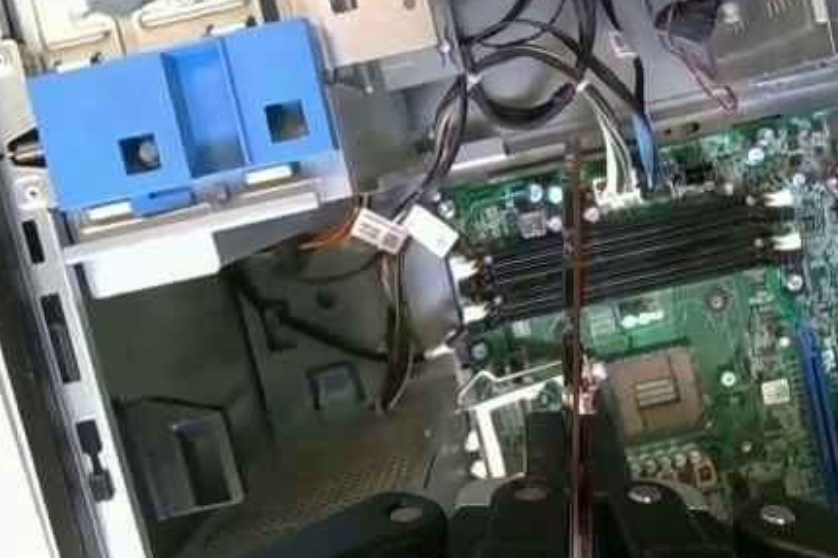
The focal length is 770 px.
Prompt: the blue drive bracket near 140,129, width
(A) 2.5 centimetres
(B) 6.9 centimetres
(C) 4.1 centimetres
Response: C

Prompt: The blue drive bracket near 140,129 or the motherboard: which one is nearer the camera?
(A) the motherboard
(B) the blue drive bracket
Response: B

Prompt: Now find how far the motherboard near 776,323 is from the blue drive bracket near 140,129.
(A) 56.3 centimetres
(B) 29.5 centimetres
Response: B

